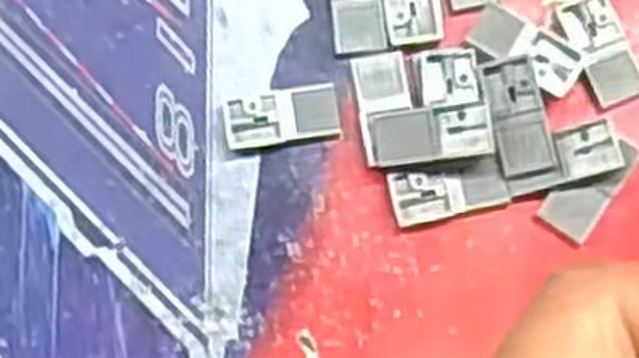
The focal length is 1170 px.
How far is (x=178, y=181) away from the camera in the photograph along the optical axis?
28.8 cm

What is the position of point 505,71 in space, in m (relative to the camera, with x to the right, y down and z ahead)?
(0.045, -0.026, 0.282)

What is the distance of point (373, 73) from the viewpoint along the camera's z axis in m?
0.289

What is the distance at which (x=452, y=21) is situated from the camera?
0.954 feet

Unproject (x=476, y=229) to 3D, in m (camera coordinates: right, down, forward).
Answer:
(0.038, 0.012, 0.286)

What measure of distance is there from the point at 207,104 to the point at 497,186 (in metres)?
0.074

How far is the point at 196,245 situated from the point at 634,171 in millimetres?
108

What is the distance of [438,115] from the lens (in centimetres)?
28.0

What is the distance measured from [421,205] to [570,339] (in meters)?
0.103

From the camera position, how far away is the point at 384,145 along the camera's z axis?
283 millimetres

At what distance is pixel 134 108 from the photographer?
0.290 metres

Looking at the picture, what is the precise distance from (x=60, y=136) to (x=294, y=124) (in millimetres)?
59

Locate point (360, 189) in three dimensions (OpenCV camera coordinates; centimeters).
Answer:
(1.0, 0.2, 28.7)

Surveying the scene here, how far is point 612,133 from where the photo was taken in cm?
28.0

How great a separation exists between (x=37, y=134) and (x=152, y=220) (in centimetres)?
3.6

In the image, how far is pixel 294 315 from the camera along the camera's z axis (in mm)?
283

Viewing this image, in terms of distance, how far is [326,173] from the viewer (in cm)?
28.7

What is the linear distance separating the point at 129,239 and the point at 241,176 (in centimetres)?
3.1
